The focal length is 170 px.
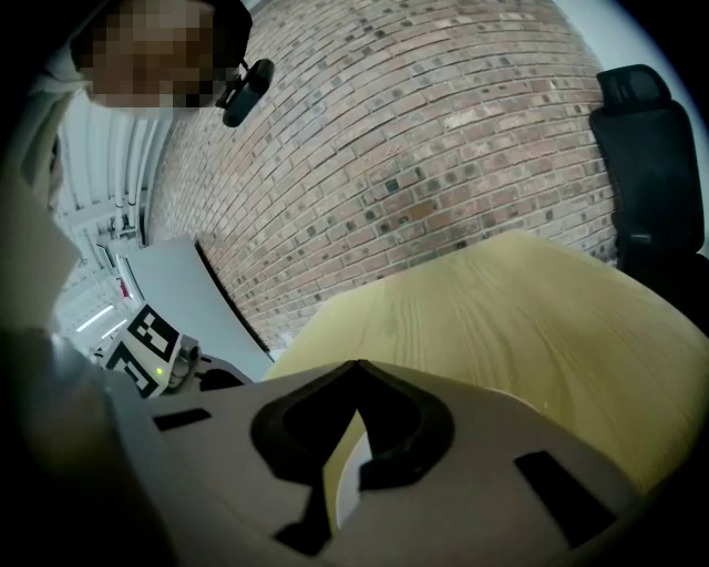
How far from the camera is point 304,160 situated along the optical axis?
576 mm

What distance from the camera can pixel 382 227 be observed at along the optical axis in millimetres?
614

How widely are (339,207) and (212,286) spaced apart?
116.2cm

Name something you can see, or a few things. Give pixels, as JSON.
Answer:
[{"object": "black office chair", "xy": [654, 155]}]

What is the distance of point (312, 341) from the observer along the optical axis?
0.349m

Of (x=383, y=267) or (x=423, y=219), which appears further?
(x=383, y=267)

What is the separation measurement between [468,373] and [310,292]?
0.813 m

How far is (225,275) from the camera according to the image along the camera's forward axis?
106.5cm

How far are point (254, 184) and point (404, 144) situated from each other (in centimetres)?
70.1

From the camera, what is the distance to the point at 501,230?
18.83 inches

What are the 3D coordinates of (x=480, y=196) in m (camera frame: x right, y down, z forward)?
(0.425, -0.282, 0.459)

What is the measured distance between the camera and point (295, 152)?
56.9cm

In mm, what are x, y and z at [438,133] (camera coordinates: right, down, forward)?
(271, -480, 413)

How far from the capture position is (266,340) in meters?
1.260

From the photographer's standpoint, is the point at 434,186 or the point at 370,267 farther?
the point at 370,267

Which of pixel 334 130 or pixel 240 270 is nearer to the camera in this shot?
pixel 334 130

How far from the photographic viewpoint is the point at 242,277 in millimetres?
1002

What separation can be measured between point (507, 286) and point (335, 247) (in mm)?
620
